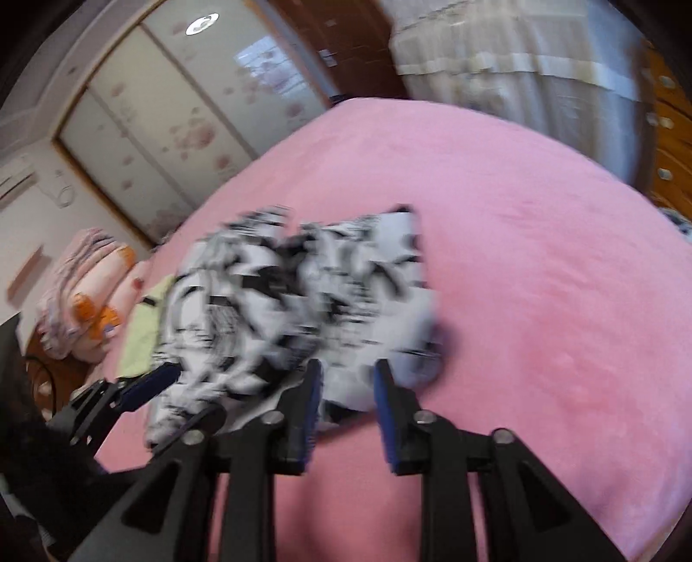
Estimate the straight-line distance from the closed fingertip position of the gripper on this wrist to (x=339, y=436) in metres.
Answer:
0.08

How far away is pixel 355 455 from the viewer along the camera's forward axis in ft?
0.52

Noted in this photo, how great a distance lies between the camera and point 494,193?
0.23 meters

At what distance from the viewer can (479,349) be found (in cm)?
16.3

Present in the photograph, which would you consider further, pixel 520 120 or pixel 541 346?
pixel 520 120

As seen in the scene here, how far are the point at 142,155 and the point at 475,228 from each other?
2559 mm

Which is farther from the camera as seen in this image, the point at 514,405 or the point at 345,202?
the point at 345,202

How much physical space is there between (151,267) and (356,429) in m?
1.69

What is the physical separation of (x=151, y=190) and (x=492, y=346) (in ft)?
8.72

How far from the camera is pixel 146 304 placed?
0.62 m

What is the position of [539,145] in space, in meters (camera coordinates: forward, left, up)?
(0.237, -0.254, 0.201)

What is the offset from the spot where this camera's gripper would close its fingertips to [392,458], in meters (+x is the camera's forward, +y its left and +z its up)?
(-0.061, -0.012, -0.012)

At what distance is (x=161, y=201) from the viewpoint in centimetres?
186.9

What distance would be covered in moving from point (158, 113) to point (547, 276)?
8.279 feet

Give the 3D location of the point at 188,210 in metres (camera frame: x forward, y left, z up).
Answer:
(2.008, 1.445, 0.793)

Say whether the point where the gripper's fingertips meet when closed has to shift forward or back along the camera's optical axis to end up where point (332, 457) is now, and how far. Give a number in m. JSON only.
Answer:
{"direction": "forward", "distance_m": 0.036}

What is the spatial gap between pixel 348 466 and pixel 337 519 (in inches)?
1.66

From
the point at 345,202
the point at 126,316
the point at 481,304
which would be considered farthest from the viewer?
the point at 126,316

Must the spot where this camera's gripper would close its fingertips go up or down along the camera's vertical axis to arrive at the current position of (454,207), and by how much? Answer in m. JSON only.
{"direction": "up", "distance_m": 0.130}

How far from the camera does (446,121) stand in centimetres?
38.3

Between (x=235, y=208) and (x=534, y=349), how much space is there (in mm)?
868

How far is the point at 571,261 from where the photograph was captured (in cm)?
14.8

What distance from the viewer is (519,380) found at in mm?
136

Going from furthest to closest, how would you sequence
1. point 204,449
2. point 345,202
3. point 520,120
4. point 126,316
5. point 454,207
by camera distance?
1. point 126,316
2. point 520,120
3. point 345,202
4. point 454,207
5. point 204,449

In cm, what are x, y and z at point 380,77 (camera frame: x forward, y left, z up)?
(196.9, -33.1, 221.7)

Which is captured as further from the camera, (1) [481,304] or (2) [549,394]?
(1) [481,304]

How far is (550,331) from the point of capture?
0.450 feet
